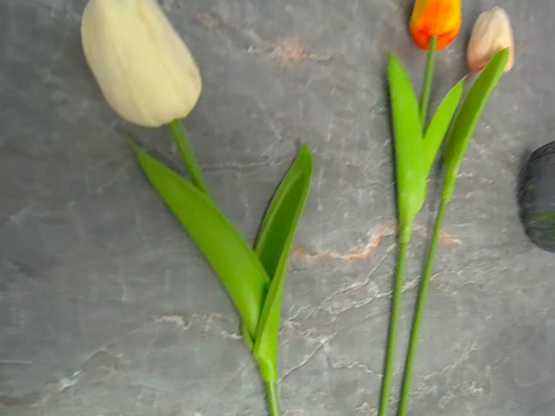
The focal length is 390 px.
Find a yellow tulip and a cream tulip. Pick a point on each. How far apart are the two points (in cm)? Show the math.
Yellow tulip: at (137, 54), depth ≈ 13.5 cm
Cream tulip: at (491, 35), depth ≈ 29.4 cm
Gap across the image ≈ 20.9 cm
Depth gap = 29.4 − 13.5 = 15.9 cm
Straight-line distance = √(gap across the image² + depth gap²) = √(20.9² + 15.9²) = 26.3 cm
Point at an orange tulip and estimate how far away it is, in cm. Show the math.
Position in the image: (438, 8)
Edge pixels: (414, 5), (461, 18)
Span in pixels = √((461 − 414)² + (18 − 5)²) = 49 px
True span ≈ 3.2 cm
Distance = focal length × true span ÷ span in pixels = 390 × 3.2 ÷ 49 = 25.5 cm
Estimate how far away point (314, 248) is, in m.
0.220
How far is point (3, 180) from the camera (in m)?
0.134
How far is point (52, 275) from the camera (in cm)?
14.4
